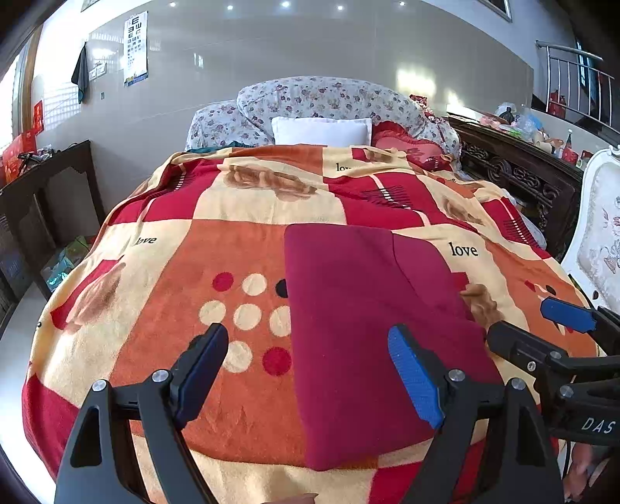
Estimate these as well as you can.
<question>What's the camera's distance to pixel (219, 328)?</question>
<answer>100 mm</answer>
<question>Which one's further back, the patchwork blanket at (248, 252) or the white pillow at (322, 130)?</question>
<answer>the white pillow</answer>
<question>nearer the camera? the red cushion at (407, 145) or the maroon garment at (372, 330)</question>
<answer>the maroon garment</answer>
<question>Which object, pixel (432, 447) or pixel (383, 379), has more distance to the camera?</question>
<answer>pixel (383, 379)</answer>
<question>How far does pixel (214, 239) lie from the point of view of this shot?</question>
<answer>342 mm</answer>
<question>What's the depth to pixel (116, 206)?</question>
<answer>393 mm</answer>
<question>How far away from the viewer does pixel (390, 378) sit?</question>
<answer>146 mm</answer>
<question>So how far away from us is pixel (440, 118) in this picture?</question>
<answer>971 mm</answer>
